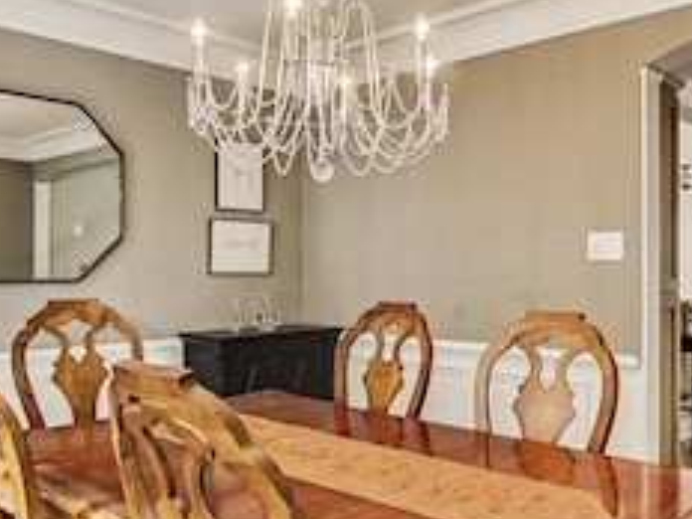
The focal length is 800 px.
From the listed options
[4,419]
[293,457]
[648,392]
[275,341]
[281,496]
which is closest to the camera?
[281,496]

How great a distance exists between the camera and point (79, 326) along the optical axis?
153 inches

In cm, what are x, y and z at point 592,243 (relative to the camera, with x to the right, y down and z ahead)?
(113, -5, 370)

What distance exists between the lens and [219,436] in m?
0.99

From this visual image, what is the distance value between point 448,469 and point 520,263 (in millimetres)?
2199

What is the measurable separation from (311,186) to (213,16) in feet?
3.99

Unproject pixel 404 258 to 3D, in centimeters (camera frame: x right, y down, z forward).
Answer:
(33, 2, 447)

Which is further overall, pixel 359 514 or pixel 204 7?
pixel 204 7

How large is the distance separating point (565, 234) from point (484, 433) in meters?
1.72

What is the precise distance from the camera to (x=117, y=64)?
13.7 feet

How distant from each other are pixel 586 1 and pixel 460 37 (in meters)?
0.68

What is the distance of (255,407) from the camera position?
2712 millimetres

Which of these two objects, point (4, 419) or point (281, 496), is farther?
point (4, 419)

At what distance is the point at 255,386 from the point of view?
13.5 feet

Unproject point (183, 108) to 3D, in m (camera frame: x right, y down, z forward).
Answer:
(-0.87, -0.78, 4.46)

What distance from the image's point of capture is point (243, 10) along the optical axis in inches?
160

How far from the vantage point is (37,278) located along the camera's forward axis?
383 centimetres

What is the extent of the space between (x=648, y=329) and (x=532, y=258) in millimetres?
679

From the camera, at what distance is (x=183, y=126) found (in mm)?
4442

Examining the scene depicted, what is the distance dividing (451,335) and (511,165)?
915mm

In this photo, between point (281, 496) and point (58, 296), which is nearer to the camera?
point (281, 496)

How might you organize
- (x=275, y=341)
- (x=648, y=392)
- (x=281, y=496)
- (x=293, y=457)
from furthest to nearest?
(x=275, y=341), (x=648, y=392), (x=293, y=457), (x=281, y=496)

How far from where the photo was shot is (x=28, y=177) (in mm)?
3860
